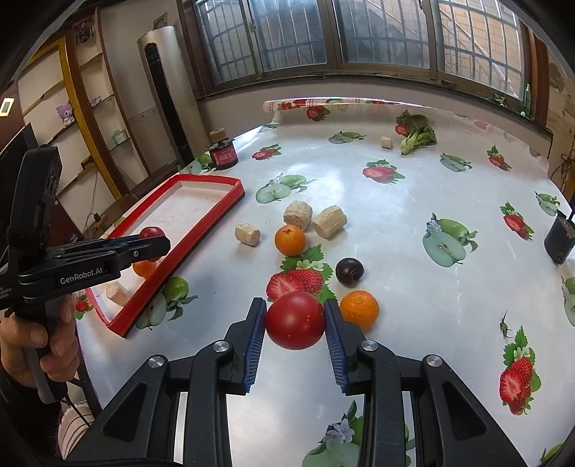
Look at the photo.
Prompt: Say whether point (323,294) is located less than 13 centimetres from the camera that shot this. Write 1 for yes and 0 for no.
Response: 0

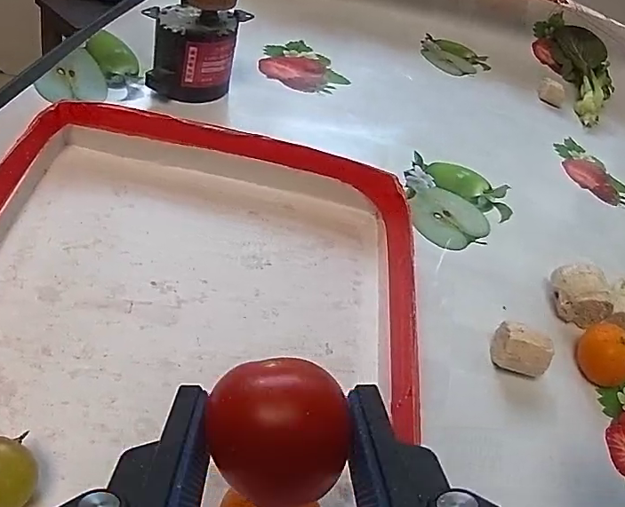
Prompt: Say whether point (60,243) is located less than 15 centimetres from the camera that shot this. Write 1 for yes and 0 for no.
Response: 0

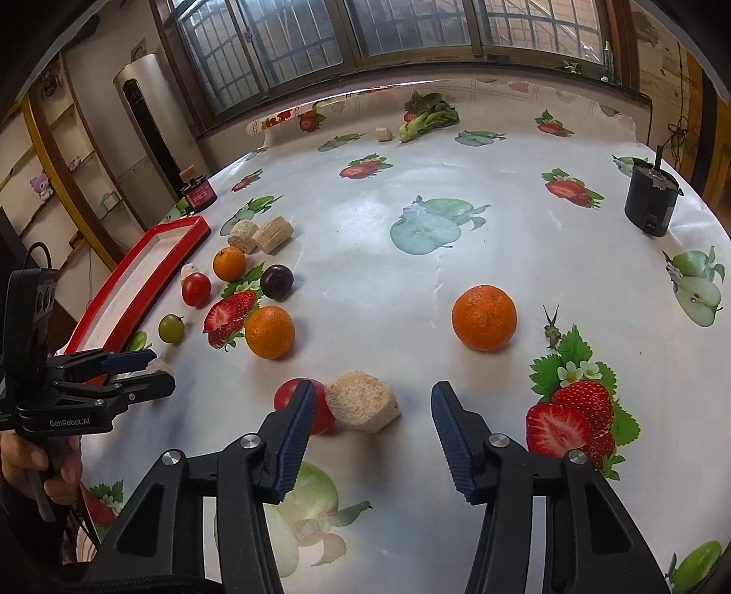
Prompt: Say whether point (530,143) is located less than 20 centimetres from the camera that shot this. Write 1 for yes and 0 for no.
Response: 0

